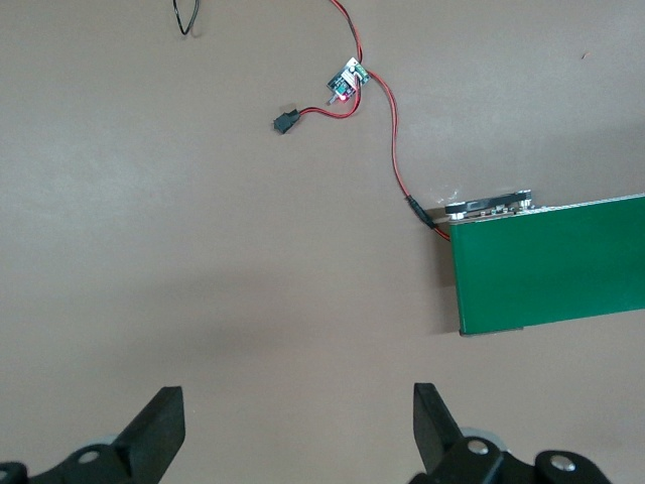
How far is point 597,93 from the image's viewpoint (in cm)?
53.4

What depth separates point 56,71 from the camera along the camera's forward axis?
0.550m

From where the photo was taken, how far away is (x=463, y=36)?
1.734 ft

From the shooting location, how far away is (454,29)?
0.527m

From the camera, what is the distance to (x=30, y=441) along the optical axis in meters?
0.635

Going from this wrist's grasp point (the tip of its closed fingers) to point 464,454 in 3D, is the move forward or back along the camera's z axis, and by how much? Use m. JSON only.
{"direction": "back", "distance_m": 0.062}

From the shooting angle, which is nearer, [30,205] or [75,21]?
[75,21]

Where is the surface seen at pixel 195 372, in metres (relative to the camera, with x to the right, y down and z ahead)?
(-0.205, 0.198, 0.610)

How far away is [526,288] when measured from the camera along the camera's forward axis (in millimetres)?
504

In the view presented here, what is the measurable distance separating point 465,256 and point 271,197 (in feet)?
0.918

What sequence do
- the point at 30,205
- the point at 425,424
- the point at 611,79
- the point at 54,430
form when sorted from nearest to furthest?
1. the point at 425,424
2. the point at 611,79
3. the point at 30,205
4. the point at 54,430

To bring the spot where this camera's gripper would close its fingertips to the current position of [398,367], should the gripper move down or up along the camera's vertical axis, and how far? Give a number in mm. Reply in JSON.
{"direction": "down", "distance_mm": 124}

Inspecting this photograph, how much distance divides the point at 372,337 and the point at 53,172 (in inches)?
20.99

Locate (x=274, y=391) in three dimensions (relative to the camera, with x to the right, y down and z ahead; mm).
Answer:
(-80, 228, 611)

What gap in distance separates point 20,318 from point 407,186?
62.8cm

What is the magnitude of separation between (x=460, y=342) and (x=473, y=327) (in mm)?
87

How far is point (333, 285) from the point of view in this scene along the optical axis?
58.4cm

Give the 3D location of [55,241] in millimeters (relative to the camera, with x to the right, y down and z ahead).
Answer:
(-408, -7, 586)

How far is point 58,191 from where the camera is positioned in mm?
575

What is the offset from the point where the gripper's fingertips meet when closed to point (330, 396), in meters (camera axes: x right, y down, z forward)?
(0.017, 0.173, 0.445)

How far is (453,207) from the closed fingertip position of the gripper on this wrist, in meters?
0.391

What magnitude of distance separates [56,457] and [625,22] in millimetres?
1067

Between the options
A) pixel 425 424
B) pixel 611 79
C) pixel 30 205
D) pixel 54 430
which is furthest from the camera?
pixel 54 430

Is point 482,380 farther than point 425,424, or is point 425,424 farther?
point 482,380

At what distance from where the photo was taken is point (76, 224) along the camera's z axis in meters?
0.582

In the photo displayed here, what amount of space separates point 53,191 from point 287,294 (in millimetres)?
380

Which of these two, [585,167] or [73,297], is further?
[73,297]
